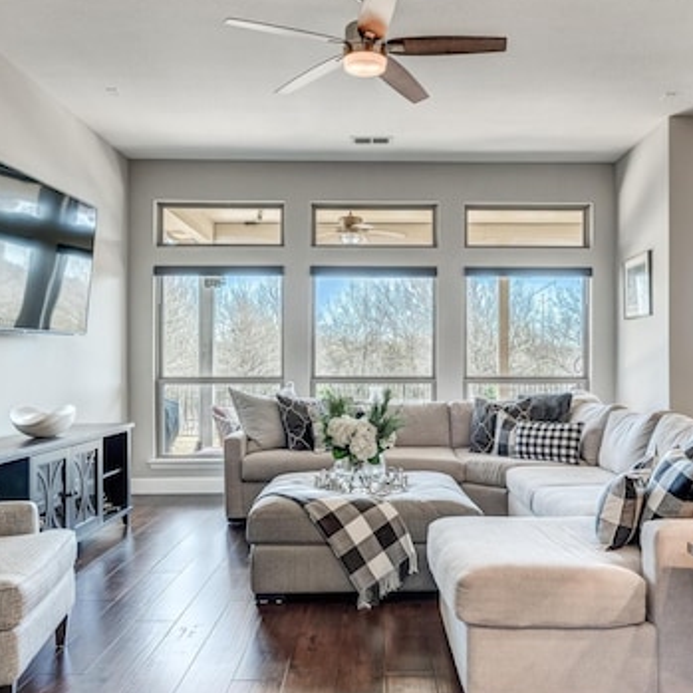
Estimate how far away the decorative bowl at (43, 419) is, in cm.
397.9
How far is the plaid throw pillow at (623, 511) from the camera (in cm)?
261.3
